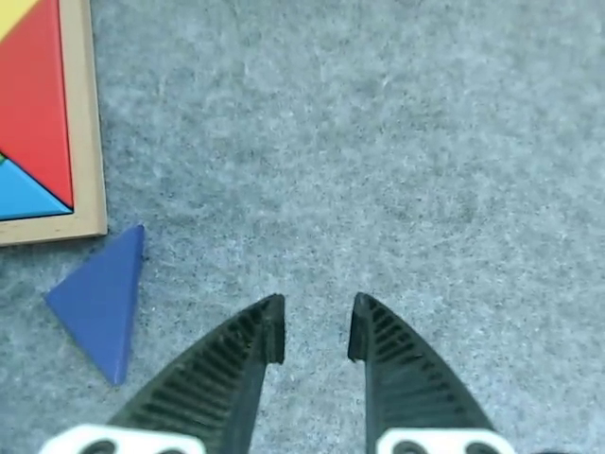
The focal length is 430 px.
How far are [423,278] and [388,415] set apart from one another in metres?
0.112

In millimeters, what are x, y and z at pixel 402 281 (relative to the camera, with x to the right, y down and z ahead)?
(39, 24, 187)

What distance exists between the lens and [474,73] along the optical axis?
197 mm

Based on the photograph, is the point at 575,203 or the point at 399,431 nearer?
the point at 399,431

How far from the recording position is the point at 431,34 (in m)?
0.197

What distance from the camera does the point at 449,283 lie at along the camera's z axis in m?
0.187

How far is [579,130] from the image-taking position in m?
0.197

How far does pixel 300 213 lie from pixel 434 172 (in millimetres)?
63

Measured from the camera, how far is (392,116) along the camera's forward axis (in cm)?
19.3

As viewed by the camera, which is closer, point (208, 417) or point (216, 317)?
point (208, 417)

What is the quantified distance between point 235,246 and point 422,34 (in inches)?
5.07

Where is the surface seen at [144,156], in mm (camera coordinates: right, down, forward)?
(-73, -31, 186)

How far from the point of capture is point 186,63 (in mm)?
191

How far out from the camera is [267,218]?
0.186m

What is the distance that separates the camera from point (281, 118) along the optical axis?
0.627 feet

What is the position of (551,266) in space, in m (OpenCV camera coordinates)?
(0.106, 0.017, 0.189)

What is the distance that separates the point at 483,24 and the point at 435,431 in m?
0.189

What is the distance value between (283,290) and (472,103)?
12.0cm

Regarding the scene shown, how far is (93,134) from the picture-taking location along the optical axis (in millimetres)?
178

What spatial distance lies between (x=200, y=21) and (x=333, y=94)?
6.8 centimetres
